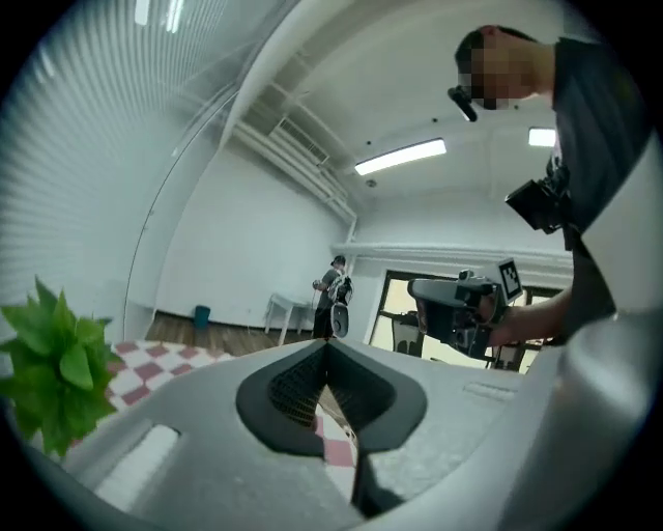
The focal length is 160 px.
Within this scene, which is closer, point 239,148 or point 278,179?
point 239,148

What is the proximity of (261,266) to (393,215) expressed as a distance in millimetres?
2823

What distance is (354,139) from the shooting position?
7.039 feet

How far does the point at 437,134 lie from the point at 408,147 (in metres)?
0.756

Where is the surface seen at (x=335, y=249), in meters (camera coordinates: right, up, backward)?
(0.137, 0.335, -3.608)

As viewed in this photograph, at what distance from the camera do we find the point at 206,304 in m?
1.921

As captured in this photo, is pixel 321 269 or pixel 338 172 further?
pixel 321 269

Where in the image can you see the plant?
(57, 364)

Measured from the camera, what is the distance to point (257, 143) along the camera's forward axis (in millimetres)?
1855

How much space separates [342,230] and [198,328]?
11.524 feet

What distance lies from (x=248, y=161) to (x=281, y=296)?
7.671 feet

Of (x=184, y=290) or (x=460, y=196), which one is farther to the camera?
(x=460, y=196)

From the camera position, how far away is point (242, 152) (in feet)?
6.754

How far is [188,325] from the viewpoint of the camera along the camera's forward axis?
1683mm

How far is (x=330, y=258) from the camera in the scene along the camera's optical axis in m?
3.647

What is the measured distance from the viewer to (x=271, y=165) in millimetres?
2457

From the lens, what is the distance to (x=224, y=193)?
1965 millimetres

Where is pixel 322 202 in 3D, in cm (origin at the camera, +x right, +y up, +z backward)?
(-14.5, 135.8, -333.3)
